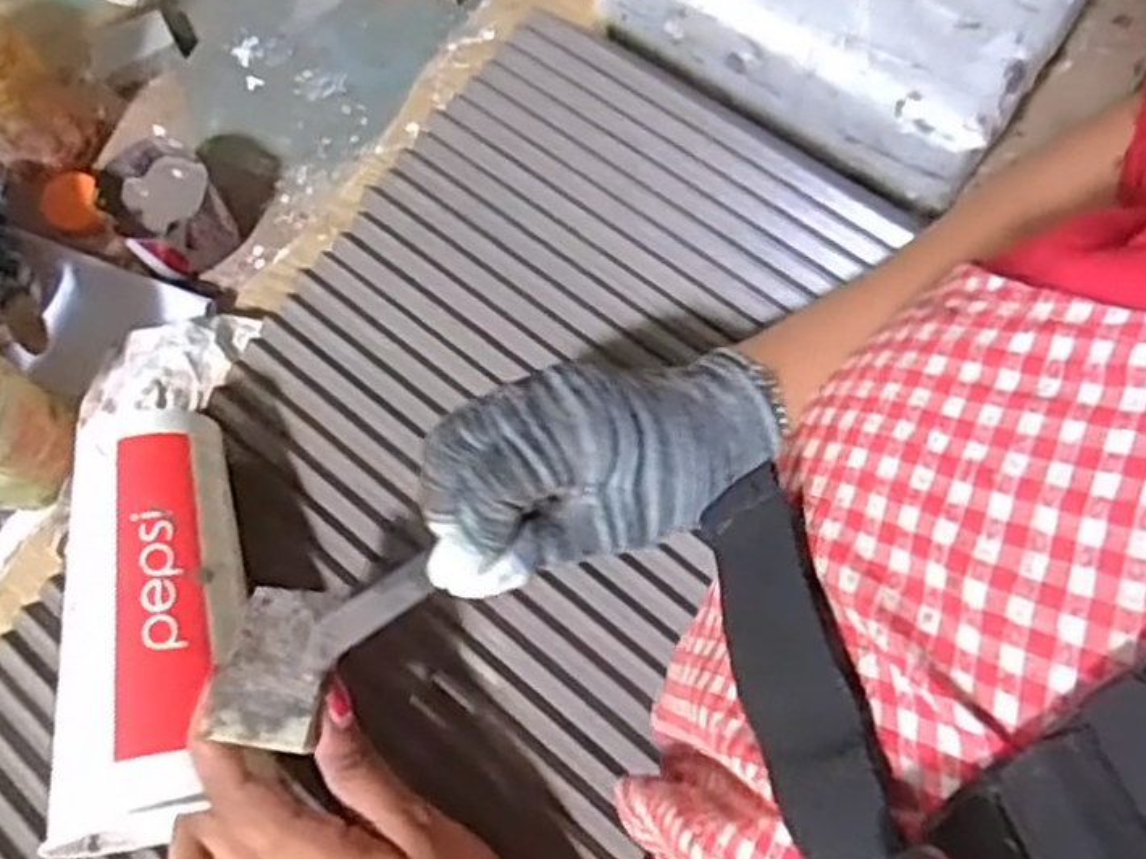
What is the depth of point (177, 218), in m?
0.614
